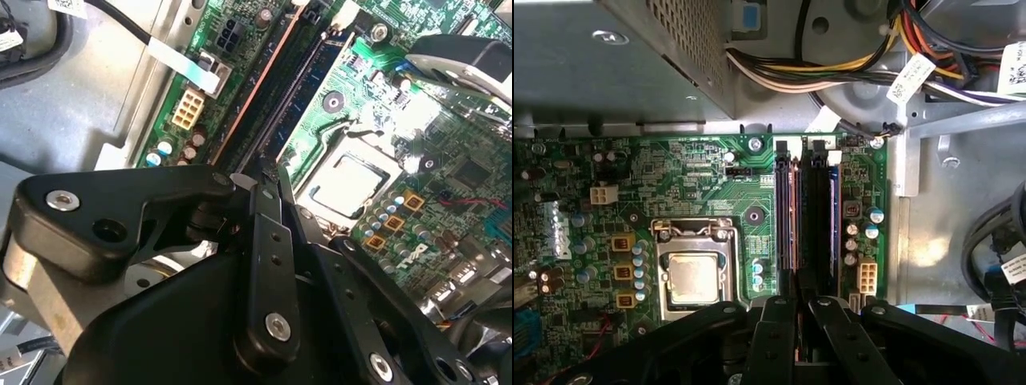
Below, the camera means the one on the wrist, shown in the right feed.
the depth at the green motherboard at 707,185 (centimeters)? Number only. 19.3
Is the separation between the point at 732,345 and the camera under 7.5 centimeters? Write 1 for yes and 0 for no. 0
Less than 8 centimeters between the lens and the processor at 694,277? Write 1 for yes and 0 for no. 0
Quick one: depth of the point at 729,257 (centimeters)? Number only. 19.4
